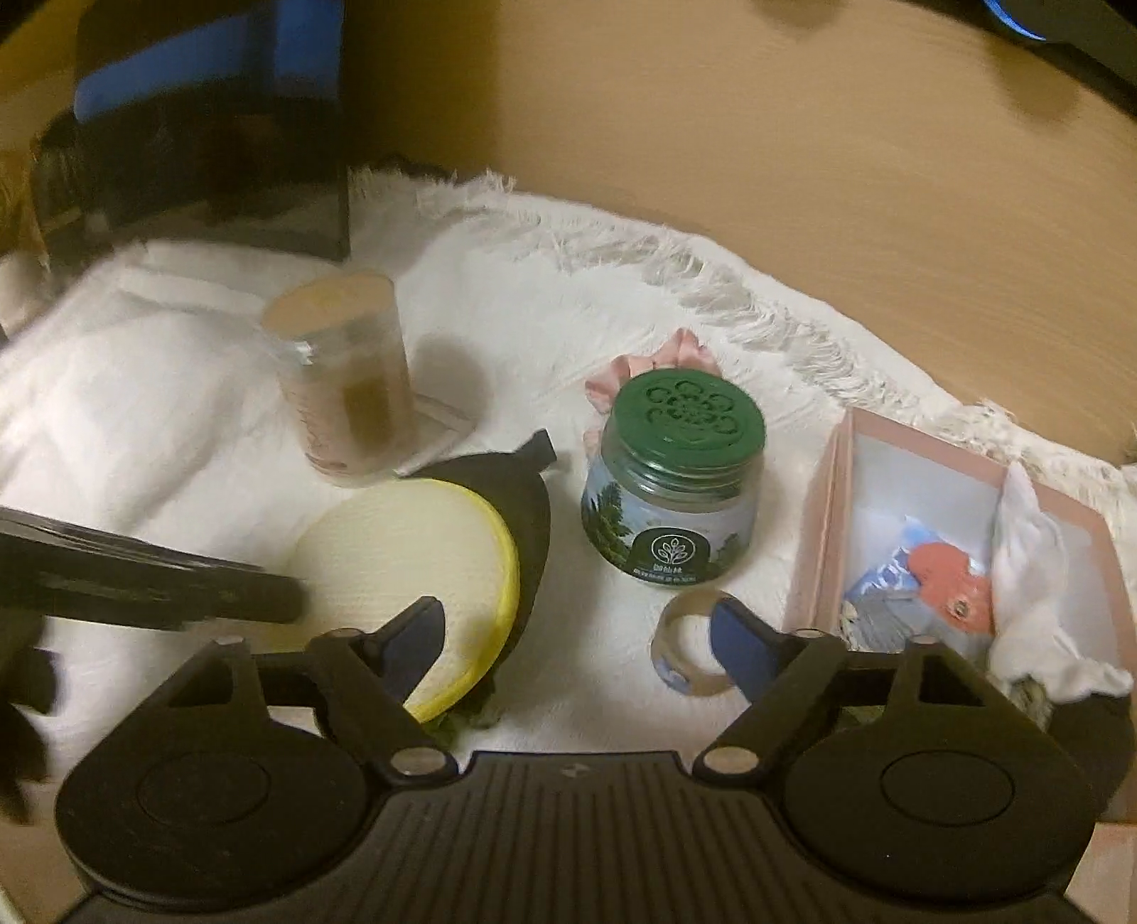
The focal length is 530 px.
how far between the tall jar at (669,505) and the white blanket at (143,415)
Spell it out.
Thirty-four centimetres.
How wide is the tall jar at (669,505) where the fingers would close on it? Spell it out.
Seven centimetres.
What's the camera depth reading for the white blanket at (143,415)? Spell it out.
Twenty-seven centimetres.
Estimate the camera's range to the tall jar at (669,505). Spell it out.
Twenty-one centimetres.
